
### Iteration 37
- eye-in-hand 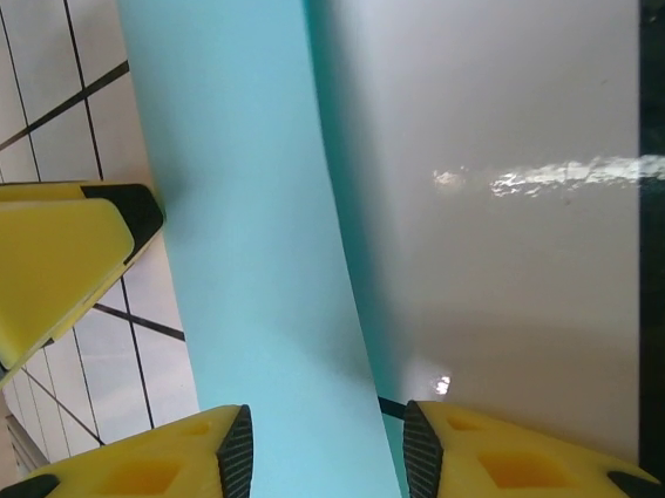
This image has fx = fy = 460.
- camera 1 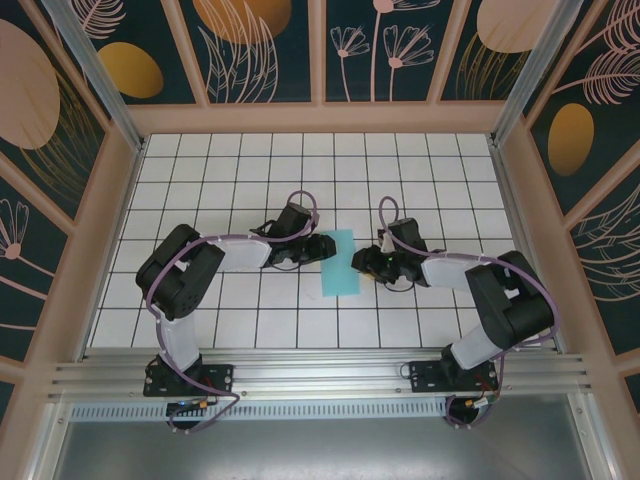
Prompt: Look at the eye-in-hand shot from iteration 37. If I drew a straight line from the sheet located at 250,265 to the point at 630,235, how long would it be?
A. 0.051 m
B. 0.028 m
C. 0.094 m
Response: C

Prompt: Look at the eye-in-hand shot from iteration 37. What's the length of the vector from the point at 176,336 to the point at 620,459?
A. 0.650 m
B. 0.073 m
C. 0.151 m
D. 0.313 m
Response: C


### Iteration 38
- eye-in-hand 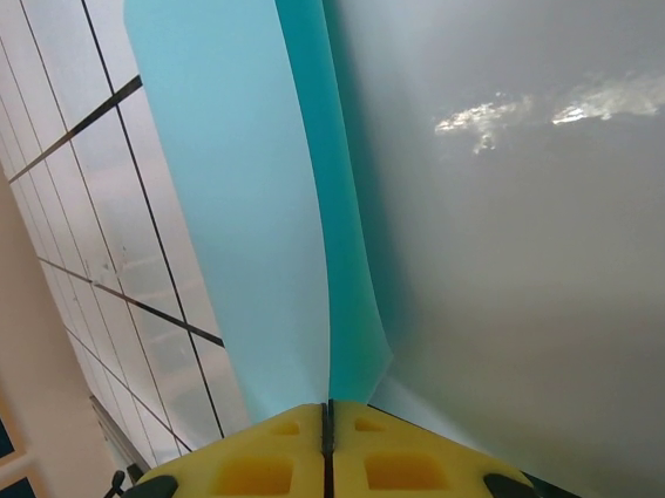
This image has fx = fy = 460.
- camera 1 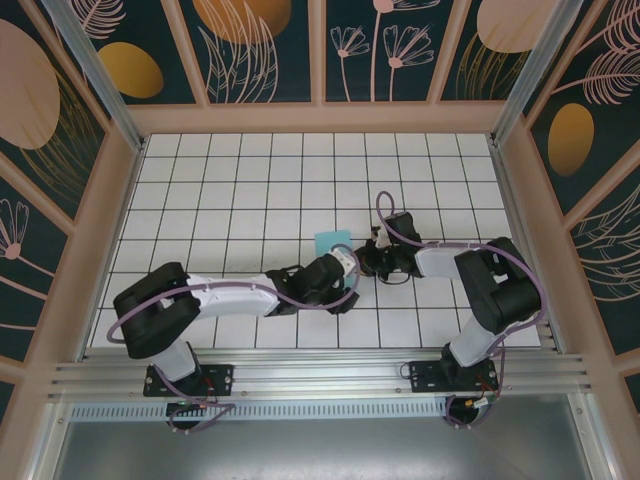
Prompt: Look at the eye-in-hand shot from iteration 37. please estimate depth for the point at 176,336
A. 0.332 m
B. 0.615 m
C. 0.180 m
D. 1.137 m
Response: C

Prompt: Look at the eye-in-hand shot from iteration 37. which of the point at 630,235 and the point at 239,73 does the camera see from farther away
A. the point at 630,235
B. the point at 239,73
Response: B

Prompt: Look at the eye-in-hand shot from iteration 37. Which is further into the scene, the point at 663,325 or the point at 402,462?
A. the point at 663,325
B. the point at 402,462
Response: B

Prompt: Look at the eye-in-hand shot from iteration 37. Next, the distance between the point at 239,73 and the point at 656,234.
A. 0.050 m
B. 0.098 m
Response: B

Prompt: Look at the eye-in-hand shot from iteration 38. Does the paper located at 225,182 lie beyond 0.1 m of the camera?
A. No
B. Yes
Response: B

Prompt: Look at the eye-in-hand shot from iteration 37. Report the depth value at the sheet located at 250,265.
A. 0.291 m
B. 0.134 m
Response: B

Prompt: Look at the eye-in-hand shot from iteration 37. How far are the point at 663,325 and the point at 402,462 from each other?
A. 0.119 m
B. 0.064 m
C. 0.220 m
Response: B

